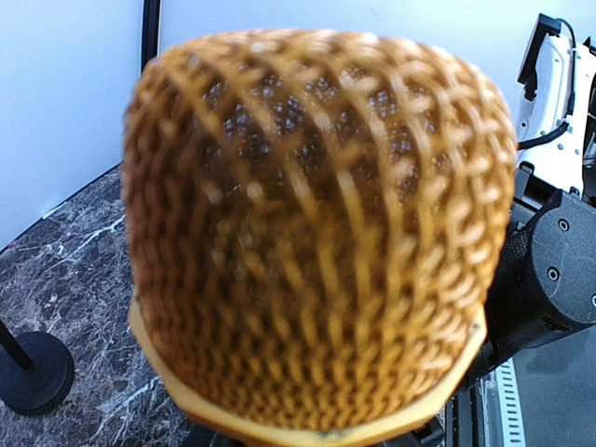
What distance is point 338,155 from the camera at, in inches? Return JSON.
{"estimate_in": 1.7}
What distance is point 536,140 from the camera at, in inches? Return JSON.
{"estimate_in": 7.5}
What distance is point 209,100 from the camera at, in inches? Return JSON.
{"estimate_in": 1.7}
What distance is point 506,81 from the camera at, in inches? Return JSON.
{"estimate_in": 19.7}
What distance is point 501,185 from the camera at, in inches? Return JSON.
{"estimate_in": 1.9}
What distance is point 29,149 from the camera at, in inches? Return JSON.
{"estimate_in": 16.9}
